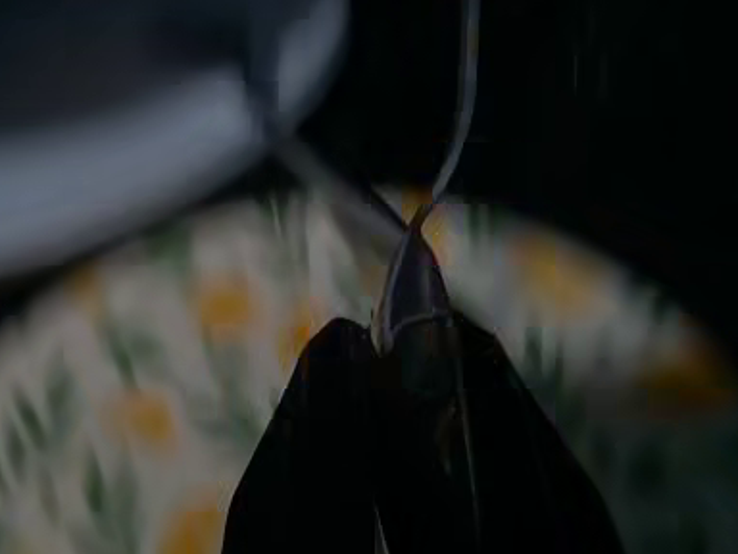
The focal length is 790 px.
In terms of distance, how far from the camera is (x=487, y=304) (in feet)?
0.633

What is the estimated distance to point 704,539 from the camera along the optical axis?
0.158 metres

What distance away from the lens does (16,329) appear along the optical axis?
0.214 m

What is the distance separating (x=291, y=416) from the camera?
3.40 inches

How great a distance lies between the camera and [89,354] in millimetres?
197

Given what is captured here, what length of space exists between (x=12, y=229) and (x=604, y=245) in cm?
16.6

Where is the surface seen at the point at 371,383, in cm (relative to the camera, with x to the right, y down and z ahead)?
(0.0, 1.3, 9.5)

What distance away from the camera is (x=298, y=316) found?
0.657ft

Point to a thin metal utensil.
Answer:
(464,62)

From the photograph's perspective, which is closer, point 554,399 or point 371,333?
point 371,333

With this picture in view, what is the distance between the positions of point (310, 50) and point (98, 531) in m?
0.161

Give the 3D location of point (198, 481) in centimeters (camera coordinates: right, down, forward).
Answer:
(-3.8, 4.6, 17.6)

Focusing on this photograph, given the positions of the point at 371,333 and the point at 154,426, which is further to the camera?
the point at 154,426

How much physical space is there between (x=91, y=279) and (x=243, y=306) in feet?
0.160

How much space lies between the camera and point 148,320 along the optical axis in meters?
0.203

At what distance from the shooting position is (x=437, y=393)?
0.285 feet

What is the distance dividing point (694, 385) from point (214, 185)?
13.9 cm

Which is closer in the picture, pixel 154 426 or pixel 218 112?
pixel 154 426
